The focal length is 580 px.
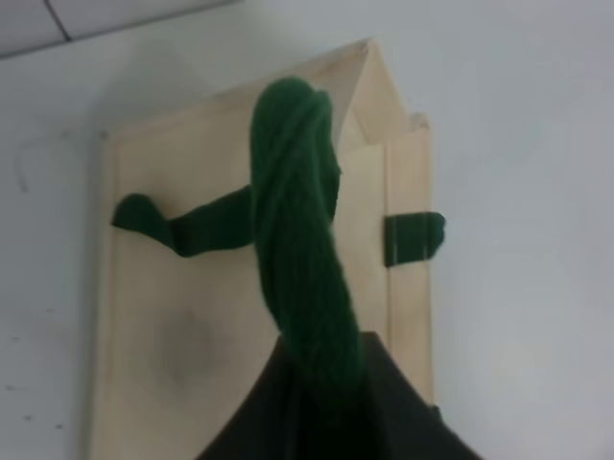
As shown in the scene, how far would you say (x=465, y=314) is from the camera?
1.330ft

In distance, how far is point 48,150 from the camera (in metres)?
0.432

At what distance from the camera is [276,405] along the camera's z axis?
3.58 inches

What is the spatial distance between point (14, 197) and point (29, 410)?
14.9 cm

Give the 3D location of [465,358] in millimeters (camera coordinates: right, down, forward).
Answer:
(104, 85, 395)

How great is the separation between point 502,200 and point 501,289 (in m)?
0.067

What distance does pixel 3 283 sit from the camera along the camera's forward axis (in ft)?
1.330

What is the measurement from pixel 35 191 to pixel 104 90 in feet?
0.301

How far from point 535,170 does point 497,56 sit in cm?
9.9

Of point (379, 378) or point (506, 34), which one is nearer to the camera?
point (379, 378)

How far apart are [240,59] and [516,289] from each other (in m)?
0.271

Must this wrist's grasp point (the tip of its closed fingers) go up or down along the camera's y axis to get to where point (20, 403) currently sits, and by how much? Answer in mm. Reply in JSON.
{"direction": "down", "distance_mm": 84}

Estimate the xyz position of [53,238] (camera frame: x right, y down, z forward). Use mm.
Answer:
(-183, 3, 414)

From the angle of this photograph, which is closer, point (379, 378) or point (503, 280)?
point (379, 378)

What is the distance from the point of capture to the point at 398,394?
0.095 metres

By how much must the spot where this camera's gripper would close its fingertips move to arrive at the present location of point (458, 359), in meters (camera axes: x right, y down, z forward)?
(0.095, 0.055, 0.271)

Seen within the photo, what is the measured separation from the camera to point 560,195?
43.7cm

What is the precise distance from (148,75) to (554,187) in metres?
0.320

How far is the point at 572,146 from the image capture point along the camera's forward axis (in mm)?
450

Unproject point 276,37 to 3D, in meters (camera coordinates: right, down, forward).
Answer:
(-0.028, -0.157, 0.468)

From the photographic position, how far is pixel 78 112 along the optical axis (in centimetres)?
44.2

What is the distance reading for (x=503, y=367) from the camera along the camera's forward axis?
1.302 feet

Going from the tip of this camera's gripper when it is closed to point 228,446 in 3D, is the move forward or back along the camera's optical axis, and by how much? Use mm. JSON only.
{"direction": "back", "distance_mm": 43}

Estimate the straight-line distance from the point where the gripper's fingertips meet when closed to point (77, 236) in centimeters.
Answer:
33.8

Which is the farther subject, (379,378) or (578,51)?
(578,51)
